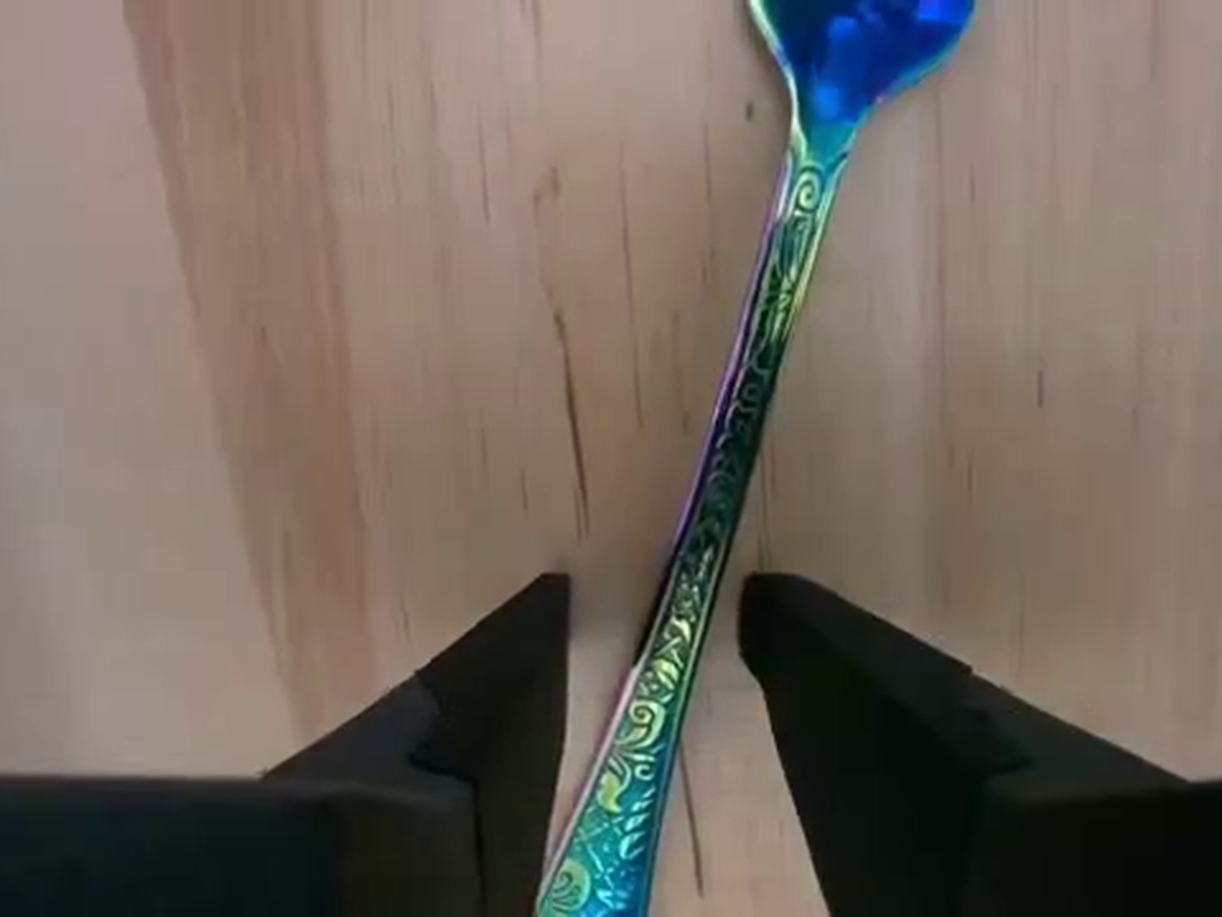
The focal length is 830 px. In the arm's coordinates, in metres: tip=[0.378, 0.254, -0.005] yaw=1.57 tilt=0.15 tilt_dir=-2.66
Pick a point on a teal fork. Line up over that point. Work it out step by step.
Teal fork: pixel (856, 49)
Where the gripper would land: (676, 610)
Error right in the image ≈ 0.018 m
Error up in the image ≈ 0.066 m
Image right, in the arm's axes = (cos(yaw), sin(yaw)) = (cos(1.57), sin(1.57)) = (0.001, 1.000)
Image up, in the arm's axes = (-sin(yaw), cos(yaw)) = (-1.000, 0.001)
Move = error right × image right + error up × image up = 0.018 × (0.001, 1.000) + 0.066 × (-1.000, 0.001) = (-0.066, 0.018) m
Goal = tip + move = (0.378, 0.254) + (-0.066, 0.018) = (0.312, 0.272) m
Length of the move = √((-0.066)² + 0.018²) = 0.068 m
Already lined up (within 0.02 m)? 0.068 ≥ 0.02, so no
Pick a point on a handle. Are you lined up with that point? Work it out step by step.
Handle: pixel (607, 849)
Where the gripper would land: (676, 610)
Error right in the image ≈ -0.008 m
Error up in the image ≈ -0.031 m
Image right, in the arm's axes = (cos(yaw), sin(yaw)) = (cos(1.57), sin(1.57)) = (0.001, 1.000)
Image up, in the arm's axes = (-sin(yaw), cos(yaw)) = (-1.000, 0.001)
Move = error right × image right + error up × image up = -0.008 × (0.001, 1.000) + (-0.031) × (-1.000, 0.001) = (0.031, -0.008) m
Goal = tip + move = (0.378, 0.254) + (0.031, -0.008) = (0.409, 0.246) m
Length of the move = √(0.031² + (-0.008)²) = 0.032 m
Lined up (within 0.02 m)? 0.032 ≥ 0.02, so no
